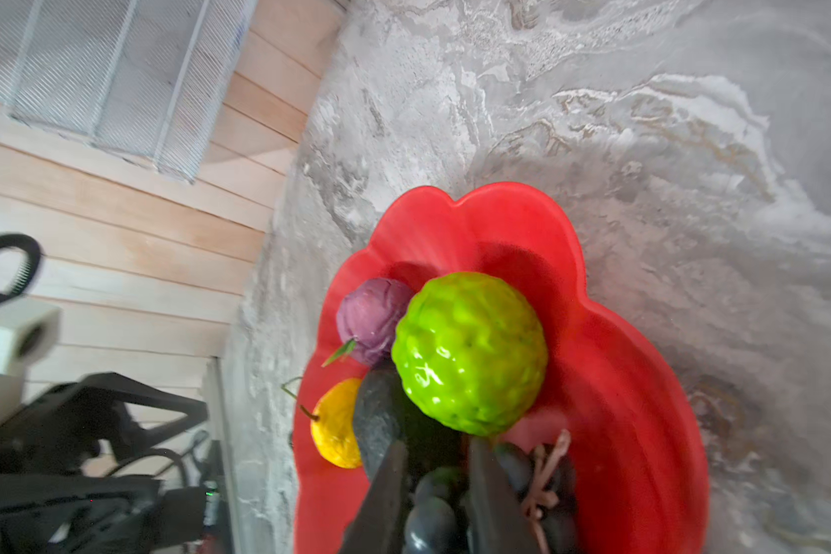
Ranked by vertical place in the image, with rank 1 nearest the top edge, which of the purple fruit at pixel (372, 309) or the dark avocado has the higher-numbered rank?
the dark avocado
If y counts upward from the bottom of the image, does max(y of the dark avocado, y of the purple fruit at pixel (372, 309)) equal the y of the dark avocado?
no
